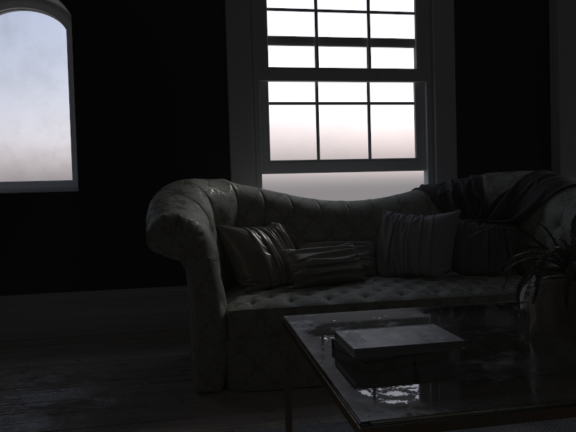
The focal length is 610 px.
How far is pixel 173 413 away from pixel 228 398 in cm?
30

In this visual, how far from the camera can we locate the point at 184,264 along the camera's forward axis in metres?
3.12

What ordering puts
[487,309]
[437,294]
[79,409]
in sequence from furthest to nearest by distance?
[437,294] > [79,409] > [487,309]

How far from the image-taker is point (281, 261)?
3.74 meters

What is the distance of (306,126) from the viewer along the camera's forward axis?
484cm

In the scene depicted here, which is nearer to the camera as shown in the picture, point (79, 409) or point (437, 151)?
point (79, 409)

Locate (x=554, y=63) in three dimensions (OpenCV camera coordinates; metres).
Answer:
(2.27, -1.30, 5.10)

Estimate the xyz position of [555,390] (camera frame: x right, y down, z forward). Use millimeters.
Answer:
(599, 390, 1340)

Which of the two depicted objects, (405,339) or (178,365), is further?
(178,365)

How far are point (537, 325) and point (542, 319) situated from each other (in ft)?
0.10

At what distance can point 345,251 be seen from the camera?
385cm

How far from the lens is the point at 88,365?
3.79 m

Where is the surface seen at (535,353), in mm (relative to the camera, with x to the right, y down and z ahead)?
(679, 377, 1643)

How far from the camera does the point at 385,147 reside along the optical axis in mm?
4943

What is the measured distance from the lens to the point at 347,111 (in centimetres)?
488

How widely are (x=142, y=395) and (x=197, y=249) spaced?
812 millimetres

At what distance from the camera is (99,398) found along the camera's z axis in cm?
316

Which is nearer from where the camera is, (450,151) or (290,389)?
(290,389)

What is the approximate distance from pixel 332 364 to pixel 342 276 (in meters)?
2.14

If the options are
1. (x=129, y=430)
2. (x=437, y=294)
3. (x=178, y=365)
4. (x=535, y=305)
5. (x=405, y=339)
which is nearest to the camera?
(x=405, y=339)

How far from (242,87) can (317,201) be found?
108 centimetres

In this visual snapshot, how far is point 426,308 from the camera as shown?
7.63 ft

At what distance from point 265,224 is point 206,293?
1.08 m
